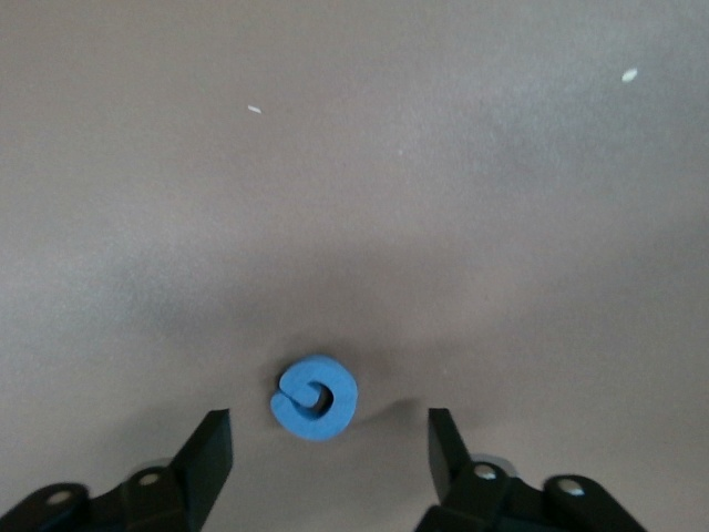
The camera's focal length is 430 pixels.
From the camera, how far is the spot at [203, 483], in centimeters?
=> Maybe 12.5 centimetres.
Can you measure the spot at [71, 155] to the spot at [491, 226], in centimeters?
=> 16.2 centimetres
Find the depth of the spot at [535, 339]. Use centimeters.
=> About 16.3 centimetres.
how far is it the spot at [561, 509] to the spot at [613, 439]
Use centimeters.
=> Straight line: 9.2 centimetres.
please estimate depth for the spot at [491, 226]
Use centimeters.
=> The depth is 15.9 centimetres.
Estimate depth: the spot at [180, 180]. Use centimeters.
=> 16.3 centimetres or so.
